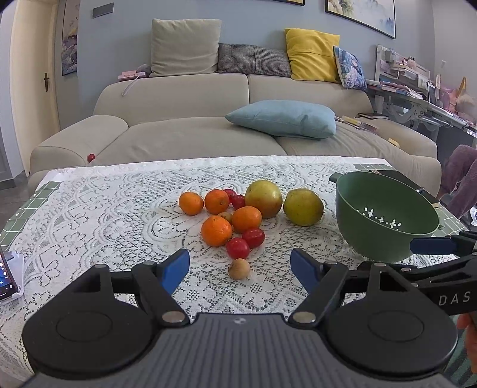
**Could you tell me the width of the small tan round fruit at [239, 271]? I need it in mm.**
27 millimeters

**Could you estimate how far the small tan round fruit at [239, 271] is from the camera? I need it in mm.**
265 millimeters

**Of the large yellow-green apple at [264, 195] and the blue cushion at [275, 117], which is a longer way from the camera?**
the blue cushion

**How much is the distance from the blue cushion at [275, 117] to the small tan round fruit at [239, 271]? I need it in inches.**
28.1 inches

